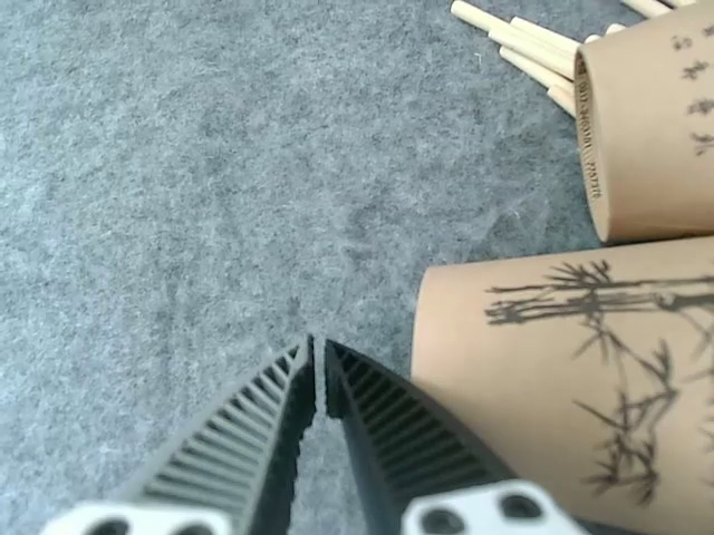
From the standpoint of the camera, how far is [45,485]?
0.536 feet

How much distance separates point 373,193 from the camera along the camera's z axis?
0.585ft

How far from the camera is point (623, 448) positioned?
0.311 feet

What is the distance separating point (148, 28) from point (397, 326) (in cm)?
17.6

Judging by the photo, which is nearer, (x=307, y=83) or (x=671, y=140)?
(x=671, y=140)

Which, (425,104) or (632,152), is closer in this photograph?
(632,152)

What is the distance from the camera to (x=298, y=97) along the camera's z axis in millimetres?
198

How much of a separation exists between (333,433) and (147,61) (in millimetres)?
174

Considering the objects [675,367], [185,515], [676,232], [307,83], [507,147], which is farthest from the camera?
[307,83]

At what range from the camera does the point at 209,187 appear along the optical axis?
0.190m

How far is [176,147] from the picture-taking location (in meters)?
0.199

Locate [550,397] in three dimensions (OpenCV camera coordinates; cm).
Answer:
(3.9, 2.6, 10.2)

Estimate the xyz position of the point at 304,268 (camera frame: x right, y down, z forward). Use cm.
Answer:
(-1.8, 0.0, 17.3)

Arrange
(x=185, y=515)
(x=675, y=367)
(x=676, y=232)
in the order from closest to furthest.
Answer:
(x=185, y=515)
(x=675, y=367)
(x=676, y=232)

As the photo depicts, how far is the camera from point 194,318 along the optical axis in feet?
0.571

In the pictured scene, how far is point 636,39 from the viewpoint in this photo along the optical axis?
4.57 inches

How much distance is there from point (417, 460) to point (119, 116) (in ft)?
0.624

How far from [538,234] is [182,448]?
0.123 m

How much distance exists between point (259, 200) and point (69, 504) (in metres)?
0.117

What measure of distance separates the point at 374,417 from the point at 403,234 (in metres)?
0.082

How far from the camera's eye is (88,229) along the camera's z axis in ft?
0.635

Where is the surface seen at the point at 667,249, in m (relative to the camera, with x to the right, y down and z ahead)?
(0.067, -0.004, 0.109)

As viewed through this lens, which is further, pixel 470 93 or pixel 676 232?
pixel 470 93
